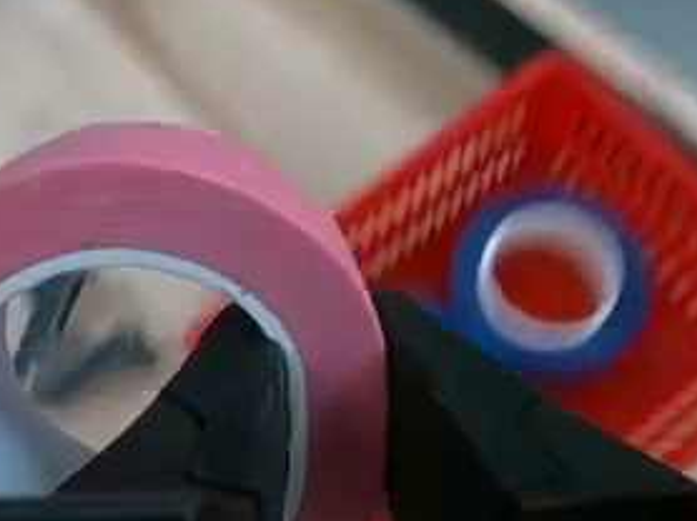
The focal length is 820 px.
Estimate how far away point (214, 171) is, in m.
0.084
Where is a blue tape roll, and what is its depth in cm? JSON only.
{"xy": [537, 216], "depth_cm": 26.3}
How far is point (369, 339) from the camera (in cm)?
8.6
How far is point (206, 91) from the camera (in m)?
0.337
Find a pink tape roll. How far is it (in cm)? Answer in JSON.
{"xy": [131, 194], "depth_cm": 8.3}
